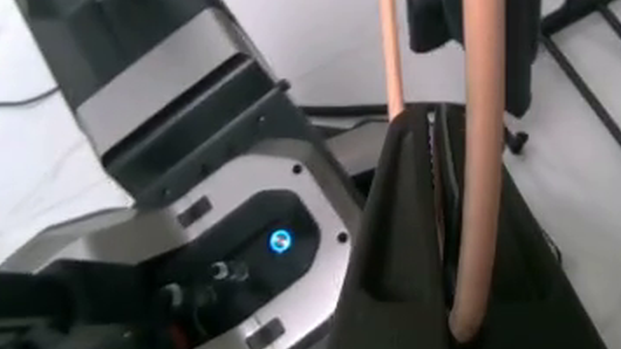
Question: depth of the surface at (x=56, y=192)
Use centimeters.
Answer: Around 124 centimeters

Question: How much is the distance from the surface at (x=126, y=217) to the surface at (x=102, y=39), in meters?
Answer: Around 0.16 meters

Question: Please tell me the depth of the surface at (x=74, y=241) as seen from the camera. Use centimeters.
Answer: Around 41 centimeters

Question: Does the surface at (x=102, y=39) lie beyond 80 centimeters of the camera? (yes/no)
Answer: No

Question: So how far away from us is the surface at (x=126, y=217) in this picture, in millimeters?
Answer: Around 438 millimeters

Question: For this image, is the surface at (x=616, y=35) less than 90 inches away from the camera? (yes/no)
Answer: Yes

